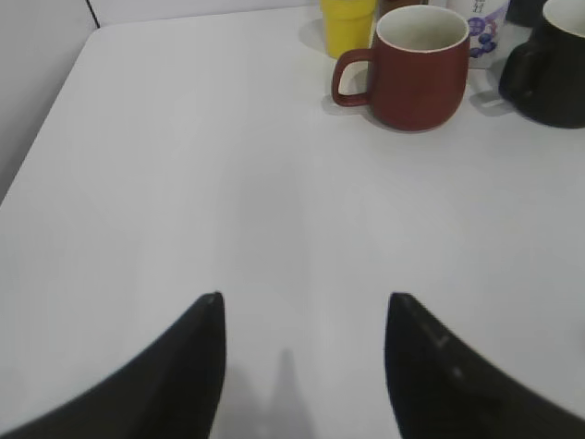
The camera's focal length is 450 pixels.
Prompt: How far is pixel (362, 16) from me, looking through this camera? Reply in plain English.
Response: The camera sees pixel (362, 16) at a depth of 467 mm.

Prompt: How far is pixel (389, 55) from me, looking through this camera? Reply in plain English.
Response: The camera sees pixel (389, 55) at a depth of 372 mm.

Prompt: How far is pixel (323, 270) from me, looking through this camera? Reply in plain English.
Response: The camera sees pixel (323, 270) at a depth of 333 mm.

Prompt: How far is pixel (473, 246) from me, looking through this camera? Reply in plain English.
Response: The camera sees pixel (473, 246) at a depth of 335 mm.

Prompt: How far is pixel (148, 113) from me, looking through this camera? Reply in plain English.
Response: The camera sees pixel (148, 113) at a depth of 473 mm.

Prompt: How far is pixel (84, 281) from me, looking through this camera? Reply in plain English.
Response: The camera sees pixel (84, 281) at a depth of 345 mm.

